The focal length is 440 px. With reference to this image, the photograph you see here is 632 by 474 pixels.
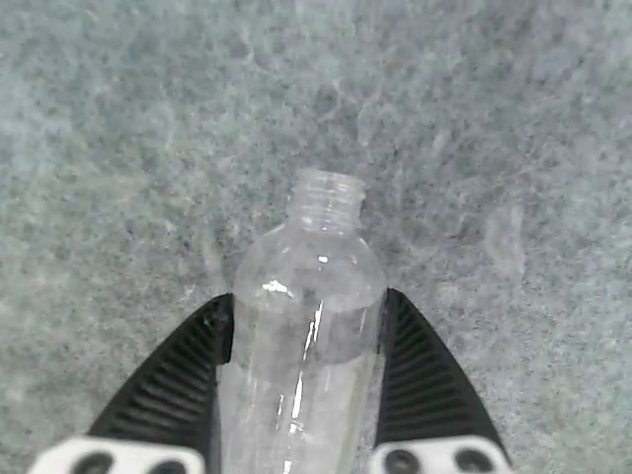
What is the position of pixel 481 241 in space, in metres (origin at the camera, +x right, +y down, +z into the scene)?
(0.052, 0.001, 0.147)

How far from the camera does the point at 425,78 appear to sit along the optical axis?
130 mm

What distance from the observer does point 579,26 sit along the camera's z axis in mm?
132

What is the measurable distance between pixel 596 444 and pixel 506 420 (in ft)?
0.148

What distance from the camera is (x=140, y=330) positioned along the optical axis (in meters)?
0.141

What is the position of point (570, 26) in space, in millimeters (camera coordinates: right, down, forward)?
(72, -63, 132)

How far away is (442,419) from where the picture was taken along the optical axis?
0.086 meters

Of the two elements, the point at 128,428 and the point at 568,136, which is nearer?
the point at 128,428

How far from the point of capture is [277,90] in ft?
0.414

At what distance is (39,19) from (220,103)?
0.163ft

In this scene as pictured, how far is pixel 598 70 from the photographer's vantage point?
0.447 ft

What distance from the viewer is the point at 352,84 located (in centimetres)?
12.8

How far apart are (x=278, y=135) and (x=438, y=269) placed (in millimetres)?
68

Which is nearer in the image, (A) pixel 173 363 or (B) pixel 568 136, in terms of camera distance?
(A) pixel 173 363

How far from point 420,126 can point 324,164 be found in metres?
0.031

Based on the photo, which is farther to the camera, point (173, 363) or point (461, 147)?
point (461, 147)

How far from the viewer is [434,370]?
0.099 m
